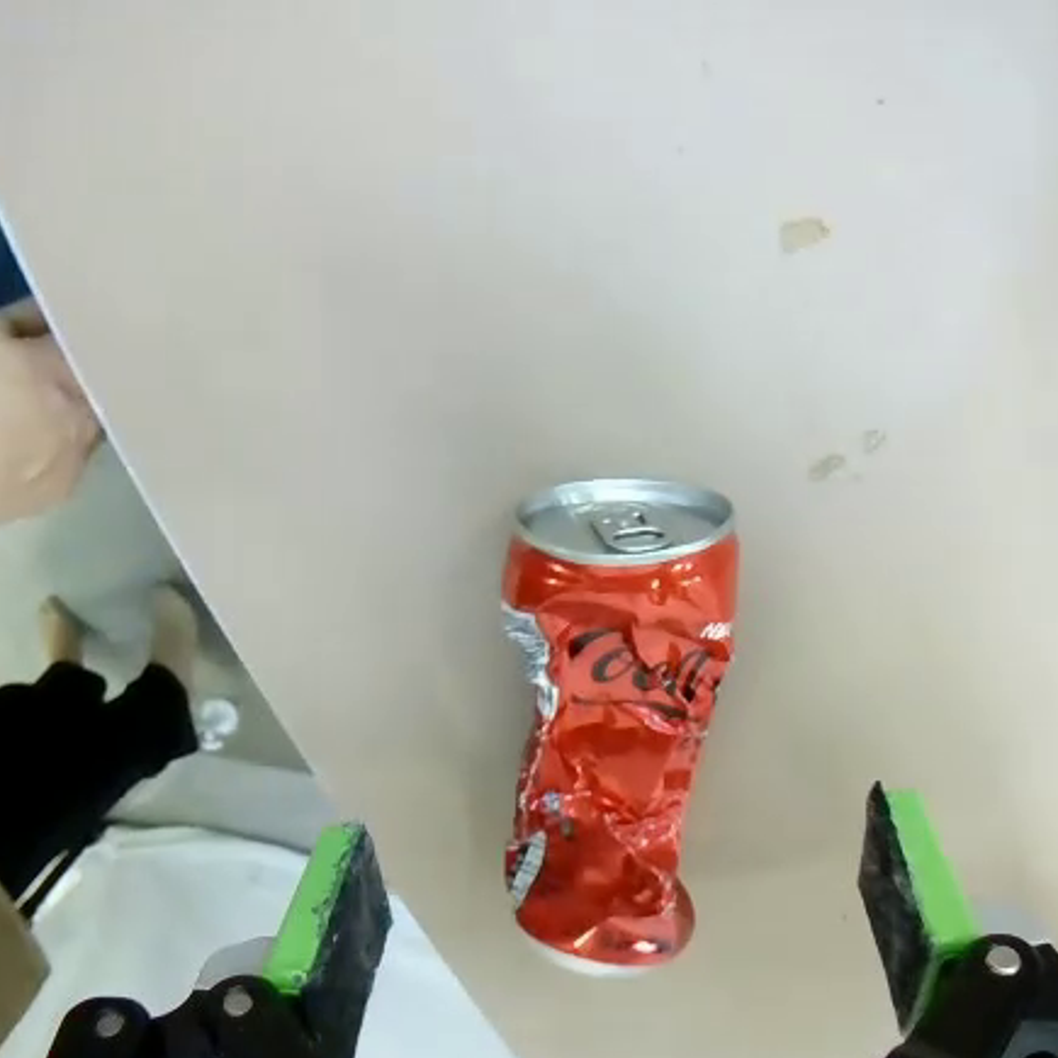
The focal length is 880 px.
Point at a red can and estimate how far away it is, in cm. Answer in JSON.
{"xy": [618, 572], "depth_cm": 18.0}
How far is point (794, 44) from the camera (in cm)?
17.6
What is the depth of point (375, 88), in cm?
19.5
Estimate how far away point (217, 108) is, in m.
0.20
